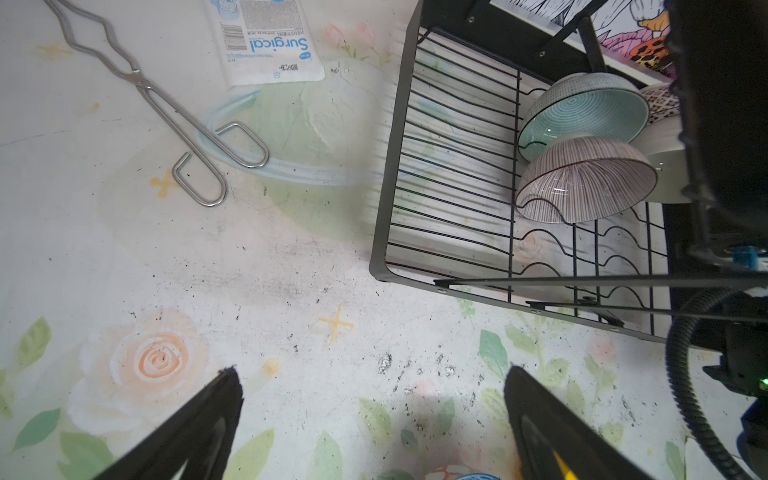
If the image centre were the origin and the x-axis pointed right, would the teal bowl near (582,112)'s x value be positive or negative?
Positive.
To look directly at the teal bowl near (582,112), should a person facing the camera head-on turn left or right?
Left.
